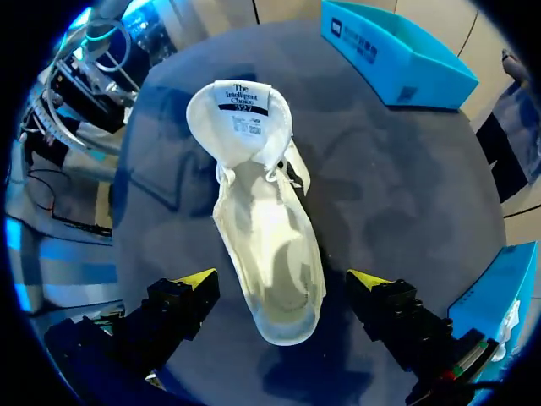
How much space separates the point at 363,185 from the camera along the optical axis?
0.783ft

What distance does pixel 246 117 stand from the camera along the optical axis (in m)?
0.118

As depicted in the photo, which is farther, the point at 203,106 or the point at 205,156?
the point at 205,156

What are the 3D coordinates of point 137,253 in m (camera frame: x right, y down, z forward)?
(-0.277, 0.086, 0.249)

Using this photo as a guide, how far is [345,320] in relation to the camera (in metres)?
0.202

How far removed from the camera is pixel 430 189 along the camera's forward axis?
0.226 metres

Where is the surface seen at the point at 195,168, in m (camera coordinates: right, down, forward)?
(-0.146, -0.066, 0.269)

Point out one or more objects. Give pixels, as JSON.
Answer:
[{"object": "shoe", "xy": [266, 245]}]

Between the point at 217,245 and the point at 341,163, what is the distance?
8.55 inches

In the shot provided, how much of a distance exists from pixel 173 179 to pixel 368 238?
0.327 metres

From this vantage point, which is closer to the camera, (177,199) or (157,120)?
(177,199)

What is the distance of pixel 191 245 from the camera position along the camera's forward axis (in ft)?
0.796

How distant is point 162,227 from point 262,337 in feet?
0.784

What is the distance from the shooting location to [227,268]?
232 mm

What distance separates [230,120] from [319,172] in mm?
159

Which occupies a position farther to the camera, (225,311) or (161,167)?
(161,167)

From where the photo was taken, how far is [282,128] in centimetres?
10.8

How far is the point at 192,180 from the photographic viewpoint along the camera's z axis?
26.5 cm
